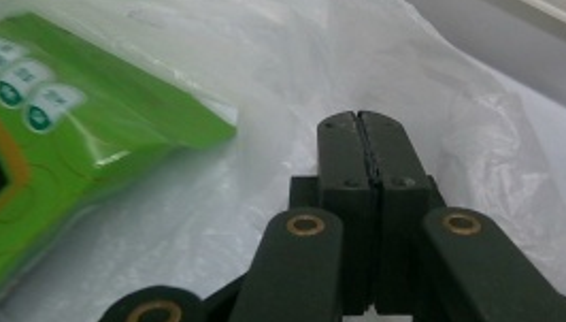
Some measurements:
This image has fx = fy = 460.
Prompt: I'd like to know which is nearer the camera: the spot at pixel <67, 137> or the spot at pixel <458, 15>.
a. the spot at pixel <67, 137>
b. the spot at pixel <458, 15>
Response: a.

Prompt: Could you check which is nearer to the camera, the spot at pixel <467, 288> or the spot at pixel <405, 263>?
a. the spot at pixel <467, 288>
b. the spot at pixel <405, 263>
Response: a.

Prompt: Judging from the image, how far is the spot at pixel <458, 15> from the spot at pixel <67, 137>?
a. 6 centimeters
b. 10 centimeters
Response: b.

